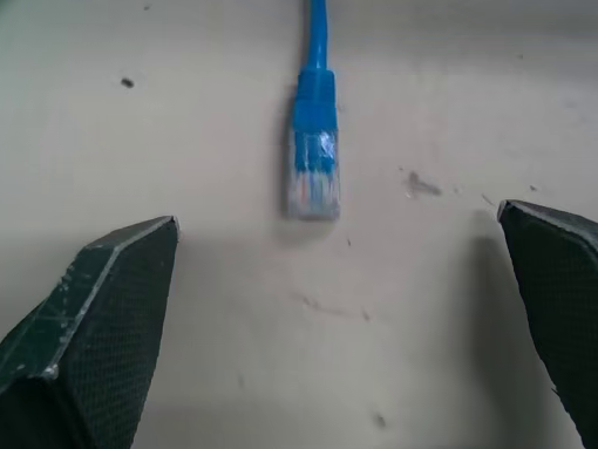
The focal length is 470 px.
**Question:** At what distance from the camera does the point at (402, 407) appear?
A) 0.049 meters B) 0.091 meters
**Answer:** B

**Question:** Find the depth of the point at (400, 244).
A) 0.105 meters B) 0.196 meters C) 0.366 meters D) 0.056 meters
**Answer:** A

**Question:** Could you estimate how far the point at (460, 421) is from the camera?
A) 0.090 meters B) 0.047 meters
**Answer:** A

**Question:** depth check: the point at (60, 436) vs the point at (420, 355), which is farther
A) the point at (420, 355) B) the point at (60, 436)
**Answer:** A

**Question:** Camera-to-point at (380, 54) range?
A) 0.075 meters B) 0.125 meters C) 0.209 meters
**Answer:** B

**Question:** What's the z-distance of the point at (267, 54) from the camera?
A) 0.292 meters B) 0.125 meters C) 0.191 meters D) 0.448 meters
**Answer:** B

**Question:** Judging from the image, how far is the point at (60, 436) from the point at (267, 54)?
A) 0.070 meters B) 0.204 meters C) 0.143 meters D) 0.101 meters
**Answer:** D

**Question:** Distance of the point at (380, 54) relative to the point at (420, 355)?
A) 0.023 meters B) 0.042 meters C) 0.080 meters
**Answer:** C

